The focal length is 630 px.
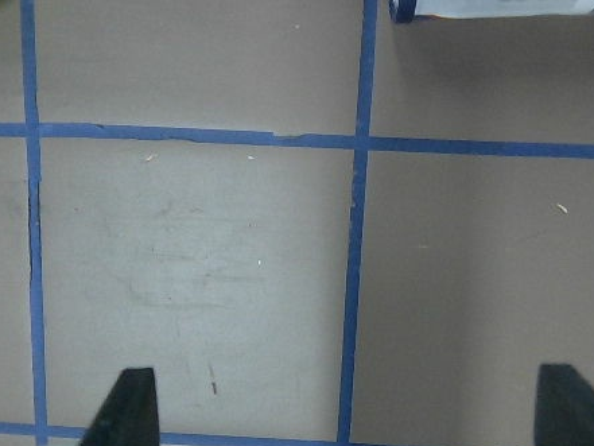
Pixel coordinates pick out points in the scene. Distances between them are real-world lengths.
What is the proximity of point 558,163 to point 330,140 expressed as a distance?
16.4cm

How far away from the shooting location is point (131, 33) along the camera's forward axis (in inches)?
17.55

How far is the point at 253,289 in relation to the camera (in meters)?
0.476

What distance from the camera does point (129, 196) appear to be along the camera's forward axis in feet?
1.532

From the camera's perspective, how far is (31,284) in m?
0.483

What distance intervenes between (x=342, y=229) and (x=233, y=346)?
12.4 cm

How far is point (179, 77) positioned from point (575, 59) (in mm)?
278

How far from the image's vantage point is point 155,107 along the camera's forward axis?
0.454 meters

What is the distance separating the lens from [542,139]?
44.7 centimetres

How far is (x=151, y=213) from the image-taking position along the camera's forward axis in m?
0.469

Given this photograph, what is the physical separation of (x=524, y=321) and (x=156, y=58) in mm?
332

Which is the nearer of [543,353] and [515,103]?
[515,103]

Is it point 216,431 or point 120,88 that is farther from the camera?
point 216,431

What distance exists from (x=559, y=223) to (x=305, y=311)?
0.198m

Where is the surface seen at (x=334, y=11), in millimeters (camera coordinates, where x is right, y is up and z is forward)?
(26, 147, 437)

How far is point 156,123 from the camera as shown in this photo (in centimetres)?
45.6

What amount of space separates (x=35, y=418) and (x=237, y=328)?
18.1cm

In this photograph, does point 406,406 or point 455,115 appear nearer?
point 455,115

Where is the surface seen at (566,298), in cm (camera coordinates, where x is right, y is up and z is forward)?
(20.0, -5.6, 46.7)

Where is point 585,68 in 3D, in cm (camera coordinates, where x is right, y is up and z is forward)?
(20.1, 10.8, 43.7)

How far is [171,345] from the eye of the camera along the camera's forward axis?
19.17 inches
